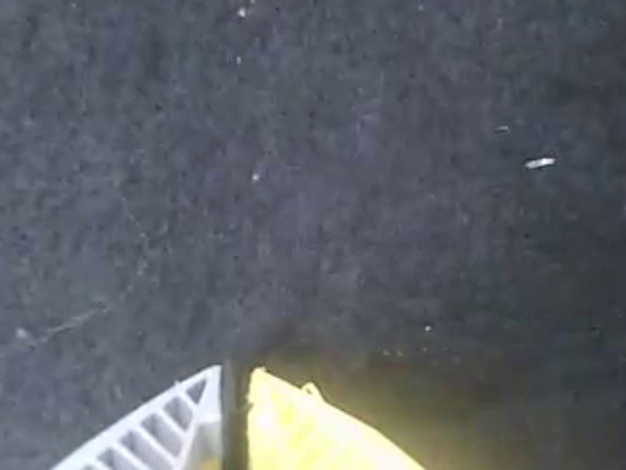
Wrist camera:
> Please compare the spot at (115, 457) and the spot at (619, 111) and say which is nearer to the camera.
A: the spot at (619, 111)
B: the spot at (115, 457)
B
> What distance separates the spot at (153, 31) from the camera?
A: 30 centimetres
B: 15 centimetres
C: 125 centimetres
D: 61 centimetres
B
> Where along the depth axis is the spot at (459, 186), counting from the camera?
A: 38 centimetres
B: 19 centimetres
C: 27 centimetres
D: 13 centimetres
D
